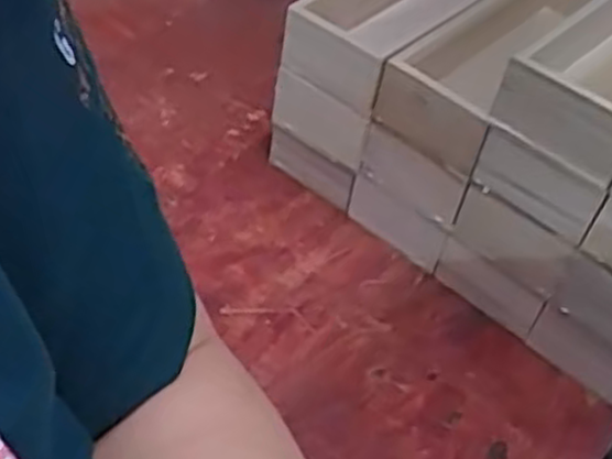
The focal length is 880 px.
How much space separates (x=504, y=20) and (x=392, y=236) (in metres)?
0.227

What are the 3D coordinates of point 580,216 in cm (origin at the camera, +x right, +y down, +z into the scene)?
(20.4, -0.9, 67.5)

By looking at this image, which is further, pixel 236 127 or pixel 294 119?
pixel 236 127

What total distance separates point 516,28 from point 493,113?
0.773 ft

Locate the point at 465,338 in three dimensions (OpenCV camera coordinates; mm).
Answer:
(138, 95, 779)

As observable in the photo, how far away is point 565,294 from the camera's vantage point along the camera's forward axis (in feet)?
2.355

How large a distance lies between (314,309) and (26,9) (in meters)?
0.614

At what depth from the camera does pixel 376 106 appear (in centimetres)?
76.0

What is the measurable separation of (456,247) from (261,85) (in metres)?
0.394

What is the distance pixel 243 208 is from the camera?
0.855 meters

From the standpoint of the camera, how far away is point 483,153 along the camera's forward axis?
27.75 inches

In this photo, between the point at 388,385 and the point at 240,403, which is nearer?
the point at 240,403

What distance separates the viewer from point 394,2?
0.883 metres

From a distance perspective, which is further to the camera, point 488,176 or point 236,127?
point 236,127

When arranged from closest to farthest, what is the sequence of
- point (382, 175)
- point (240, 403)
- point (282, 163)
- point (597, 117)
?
point (240, 403) < point (597, 117) < point (382, 175) < point (282, 163)

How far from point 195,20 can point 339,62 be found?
0.380 meters

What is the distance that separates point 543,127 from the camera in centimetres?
64.9

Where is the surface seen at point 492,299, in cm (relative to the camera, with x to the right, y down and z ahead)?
(16.3, 6.2, 78.4)

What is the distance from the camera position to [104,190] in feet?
0.750

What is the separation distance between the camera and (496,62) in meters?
0.888

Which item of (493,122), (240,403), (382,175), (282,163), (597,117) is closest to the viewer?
(240,403)

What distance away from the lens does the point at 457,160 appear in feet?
2.395

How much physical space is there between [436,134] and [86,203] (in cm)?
53.6
